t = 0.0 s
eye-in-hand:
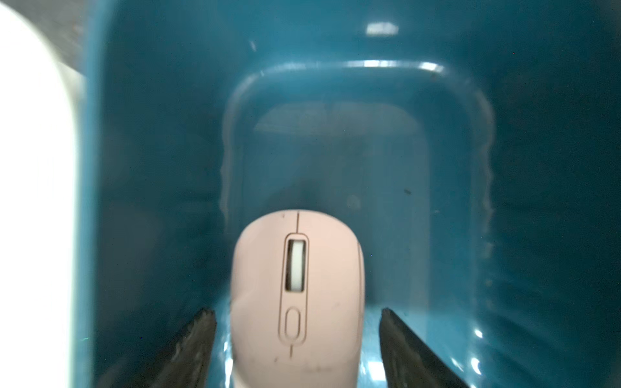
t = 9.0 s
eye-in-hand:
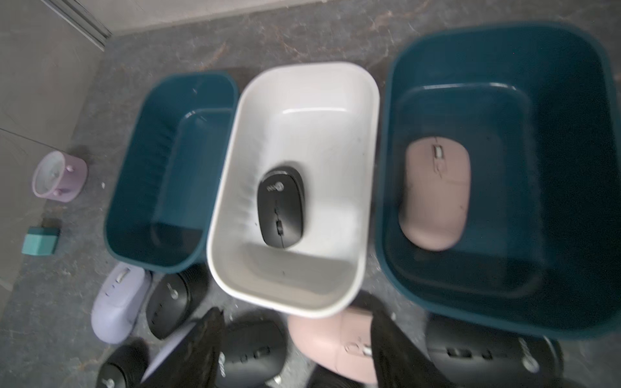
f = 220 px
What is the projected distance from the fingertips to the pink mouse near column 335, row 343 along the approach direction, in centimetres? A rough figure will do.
6 cm.

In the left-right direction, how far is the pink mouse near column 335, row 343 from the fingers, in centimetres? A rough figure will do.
Right 3 cm.

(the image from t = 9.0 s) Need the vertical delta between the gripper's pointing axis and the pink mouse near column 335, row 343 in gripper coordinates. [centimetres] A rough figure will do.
Down 12 cm.

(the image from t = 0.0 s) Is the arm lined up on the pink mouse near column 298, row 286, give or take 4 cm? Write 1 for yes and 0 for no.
1

